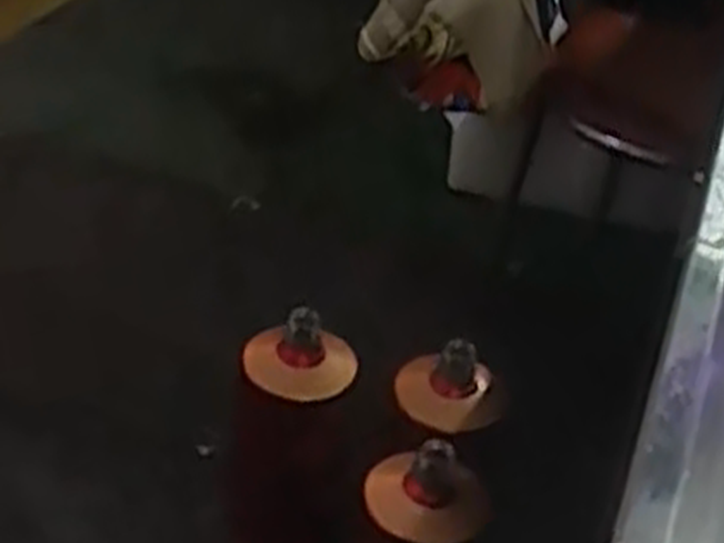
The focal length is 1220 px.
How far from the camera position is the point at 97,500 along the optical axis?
0.943 m

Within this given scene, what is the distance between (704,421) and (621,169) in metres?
1.357

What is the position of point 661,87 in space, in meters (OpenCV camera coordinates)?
(0.433, -0.267, 1.763)

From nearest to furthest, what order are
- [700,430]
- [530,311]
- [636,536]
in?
1. [636,536]
2. [700,430]
3. [530,311]

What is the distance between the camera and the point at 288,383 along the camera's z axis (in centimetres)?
84.9

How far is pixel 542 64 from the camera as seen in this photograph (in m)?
1.558

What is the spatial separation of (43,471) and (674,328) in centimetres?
53.7

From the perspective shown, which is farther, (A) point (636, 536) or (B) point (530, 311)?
(B) point (530, 311)

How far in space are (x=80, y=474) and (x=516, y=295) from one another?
926 mm

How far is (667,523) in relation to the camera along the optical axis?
0.540m

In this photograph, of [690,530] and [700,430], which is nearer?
[690,530]

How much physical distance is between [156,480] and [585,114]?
0.933m

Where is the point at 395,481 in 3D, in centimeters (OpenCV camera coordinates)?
(2.2, 13.4, 78.0)

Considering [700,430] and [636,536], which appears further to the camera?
[700,430]

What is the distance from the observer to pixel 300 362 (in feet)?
2.781

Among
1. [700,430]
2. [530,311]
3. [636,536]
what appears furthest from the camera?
[530,311]

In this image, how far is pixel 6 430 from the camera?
3.229 feet

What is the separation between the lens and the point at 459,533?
76.3 cm

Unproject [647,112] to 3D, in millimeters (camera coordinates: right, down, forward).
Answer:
(409, -227, 1749)

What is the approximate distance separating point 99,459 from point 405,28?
2.341 ft

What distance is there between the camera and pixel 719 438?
1.979 feet

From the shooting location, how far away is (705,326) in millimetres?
665

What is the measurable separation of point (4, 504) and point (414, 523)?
0.350m
